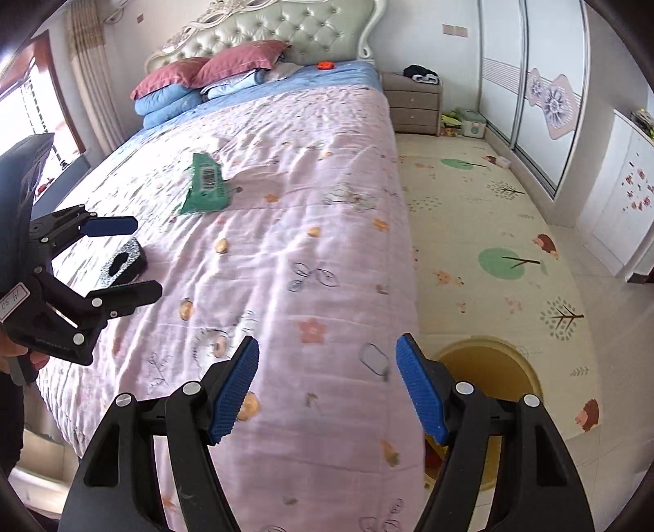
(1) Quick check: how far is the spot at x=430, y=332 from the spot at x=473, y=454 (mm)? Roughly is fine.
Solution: The distance is about 702 mm.
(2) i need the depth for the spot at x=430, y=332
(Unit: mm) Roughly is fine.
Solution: Somewhere near 681 mm.
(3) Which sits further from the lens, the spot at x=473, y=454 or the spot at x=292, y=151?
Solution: That would be the spot at x=292, y=151.
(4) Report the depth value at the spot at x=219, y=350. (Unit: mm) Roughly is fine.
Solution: Around 163 mm.
